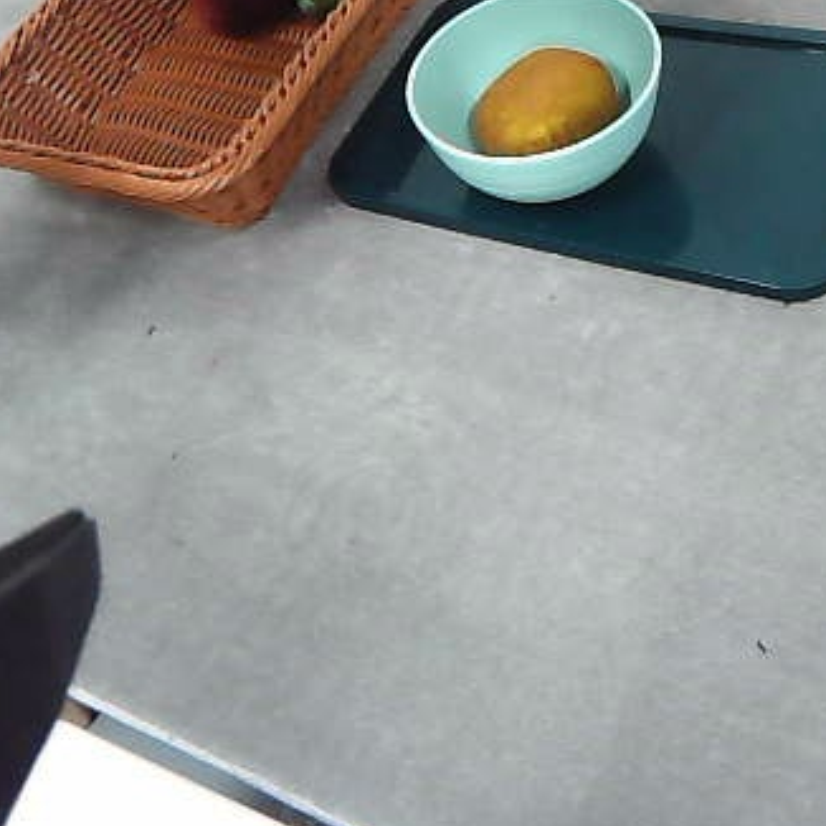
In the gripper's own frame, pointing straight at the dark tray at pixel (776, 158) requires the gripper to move down.
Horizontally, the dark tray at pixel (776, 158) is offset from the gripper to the right.
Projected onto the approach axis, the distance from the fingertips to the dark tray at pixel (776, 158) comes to 0.416 metres.
